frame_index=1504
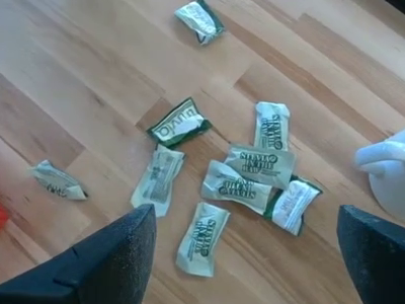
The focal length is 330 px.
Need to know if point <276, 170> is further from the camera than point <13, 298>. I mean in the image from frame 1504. yes
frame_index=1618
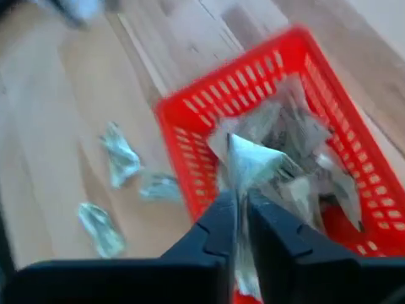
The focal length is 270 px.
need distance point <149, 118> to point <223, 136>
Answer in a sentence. The straight-line distance between point <149, 118> and point <223, 136> is 0.094 m.
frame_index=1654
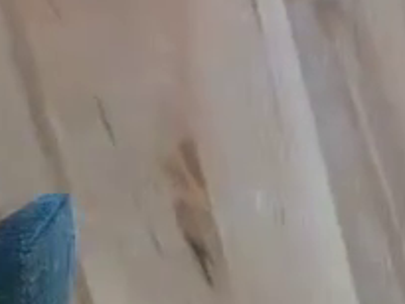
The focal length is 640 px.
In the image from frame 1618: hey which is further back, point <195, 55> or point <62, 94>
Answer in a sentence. Ranking point <195, 55> and point <62, 94> by depth, the farther comes out as point <62, 94>.
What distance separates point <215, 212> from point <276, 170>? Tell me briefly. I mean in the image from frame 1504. Straight-line distance, point <215, 212> to point <276, 170>: 0.067 m.
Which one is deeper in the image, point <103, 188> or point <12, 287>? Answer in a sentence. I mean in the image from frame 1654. Depth comparison of point <12, 287> and point <103, 188>: the farther is point <103, 188>.
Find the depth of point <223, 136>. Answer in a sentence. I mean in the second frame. In camera coordinates, point <223, 136> has a depth of 0.209 m.
